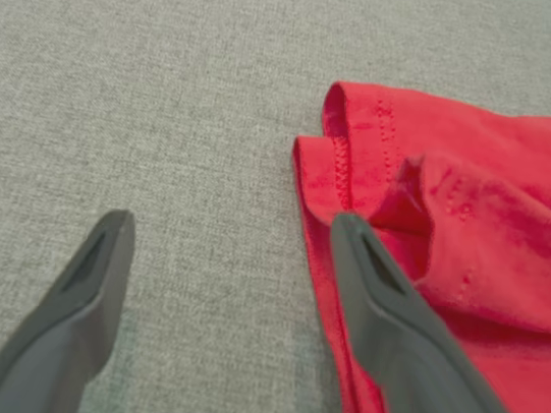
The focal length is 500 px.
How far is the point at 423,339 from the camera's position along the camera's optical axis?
0.08 meters

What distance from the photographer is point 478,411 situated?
6.8 cm

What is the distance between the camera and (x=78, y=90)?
16.4 cm

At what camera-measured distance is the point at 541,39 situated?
0.26 metres

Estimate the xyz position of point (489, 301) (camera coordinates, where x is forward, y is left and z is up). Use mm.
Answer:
(122, -50, -22)

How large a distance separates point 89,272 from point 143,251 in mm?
51

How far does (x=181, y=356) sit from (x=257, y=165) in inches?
2.66

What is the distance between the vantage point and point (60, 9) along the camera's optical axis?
189 millimetres

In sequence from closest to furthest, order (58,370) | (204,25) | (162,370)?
(58,370) < (162,370) < (204,25)

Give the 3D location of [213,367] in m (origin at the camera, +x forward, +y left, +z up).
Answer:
(0.122, 0.015, -0.040)

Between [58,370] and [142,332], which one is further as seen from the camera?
[142,332]

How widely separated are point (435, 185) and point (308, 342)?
0.05 metres

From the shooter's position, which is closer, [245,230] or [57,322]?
[57,322]

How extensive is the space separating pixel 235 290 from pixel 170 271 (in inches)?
0.73

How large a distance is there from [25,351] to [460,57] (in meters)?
0.22

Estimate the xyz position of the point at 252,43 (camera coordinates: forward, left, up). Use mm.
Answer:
(202, 9, 67)

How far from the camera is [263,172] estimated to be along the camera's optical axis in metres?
0.16

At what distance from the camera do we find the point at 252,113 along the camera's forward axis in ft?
0.58

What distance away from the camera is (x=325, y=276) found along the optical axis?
140 mm

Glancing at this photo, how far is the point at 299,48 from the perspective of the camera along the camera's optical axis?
20.7 cm

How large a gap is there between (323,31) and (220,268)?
129 mm

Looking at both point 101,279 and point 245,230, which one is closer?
point 101,279

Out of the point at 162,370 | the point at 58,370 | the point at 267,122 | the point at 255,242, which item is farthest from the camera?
the point at 267,122
